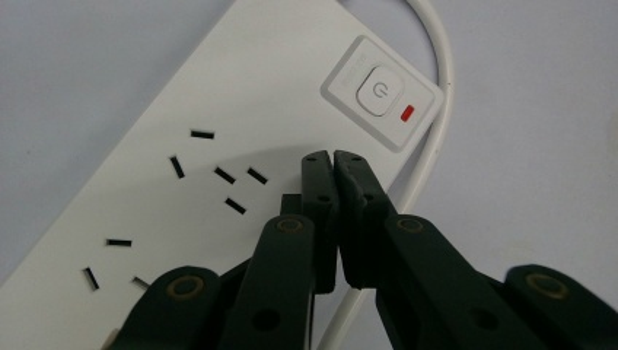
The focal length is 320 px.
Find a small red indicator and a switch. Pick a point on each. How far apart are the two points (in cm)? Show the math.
Small red indicator: at (408, 111), depth ≈ 12.0 cm
Switch: at (378, 92), depth ≈ 11.8 cm
Gap in the image plane ≈ 1.4 cm
Depth gap = 12.0 − 11.8 = 0.2 cm
Distance = √(gap in the image plane² + depth gap²) = √(1.4² + 0.2²) = 1.4 cm
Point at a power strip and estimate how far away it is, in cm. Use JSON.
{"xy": [276, 96], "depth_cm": 11.3}
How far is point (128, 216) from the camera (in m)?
0.103
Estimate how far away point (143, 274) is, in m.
0.103
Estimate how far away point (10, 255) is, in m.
0.117
